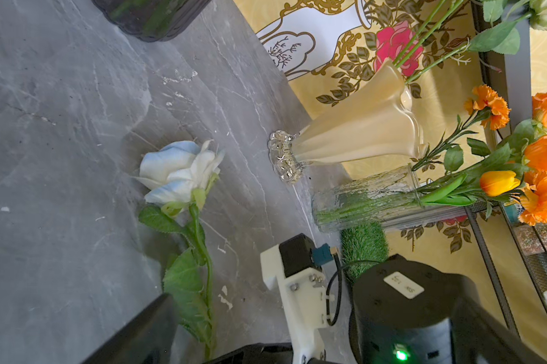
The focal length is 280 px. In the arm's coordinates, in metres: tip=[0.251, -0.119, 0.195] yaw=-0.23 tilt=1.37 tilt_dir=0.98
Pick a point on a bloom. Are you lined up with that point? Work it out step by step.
Bloom: at (179, 171)
Spot straight below the gripper: (34, 350)
Gap right in the image ≈ 0.021 m
Gap up in the image ≈ 0.118 m
Image right, in the arm's axes = (cos(yaw), sin(yaw)) = (cos(-0.23), sin(-0.23)) = (0.974, -0.228)
Image up, in the arm's axes = (-sin(yaw), cos(yaw)) = (0.228, 0.974)
Move = gap right × image right + gap up × image up = 0.021 × (0.974, -0.228) + 0.118 × (0.228, 0.974) = (0.047, 0.110) m
New position = tip + move = (0.251, -0.119) + (0.047, 0.110) = (0.298, -0.009) m
Distance to move = √(0.047² + 0.110²) = 0.120 m
Lined up (within 0.02 m)? 0.120 ≥ 0.02, so no
